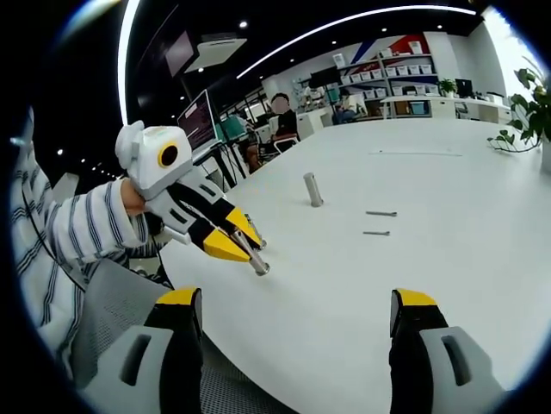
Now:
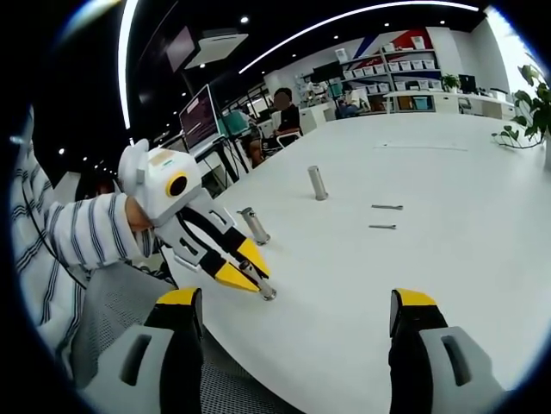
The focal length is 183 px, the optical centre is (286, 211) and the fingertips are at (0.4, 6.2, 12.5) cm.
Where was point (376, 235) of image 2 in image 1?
[371, 241]
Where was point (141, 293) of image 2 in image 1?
[139, 297]
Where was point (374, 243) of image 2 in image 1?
[368, 249]
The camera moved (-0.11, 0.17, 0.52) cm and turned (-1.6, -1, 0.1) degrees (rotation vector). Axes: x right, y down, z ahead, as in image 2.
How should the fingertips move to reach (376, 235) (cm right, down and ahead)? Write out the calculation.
Same point in image 1: (371, 241)
Lens distortion: small
With the camera's turn undone = (371, 241) rotated by (1.6, 1, -0.1) degrees = (375, 236)
Shift in x = 375 - 376 = -1 px, too small to triangulate
Estimated depth ~ 22.2 cm
Right of the camera ~ 12.1 cm
Down from the camera ~ 3.2 cm
Offset = (right, down, depth) - fingertips = (12.1, 3.2, 22.2) - (0.4, 6.2, 12.5) = (11.7, -3.0, 9.7) cm
Between the fingers? no
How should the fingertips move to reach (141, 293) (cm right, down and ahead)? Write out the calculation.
Same point in image 1: (139, 297)
Lens distortion: too large to triangulate
Estimated depth ~ 20.3 cm
Right of the camera ~ -23.6 cm
Down from the camera ~ 13.4 cm
Offset = (right, down, depth) - fingertips = (-23.6, 13.4, 20.3) - (0.4, 6.2, 12.5) = (-24.0, 7.2, 7.8) cm
Between the fingers? no
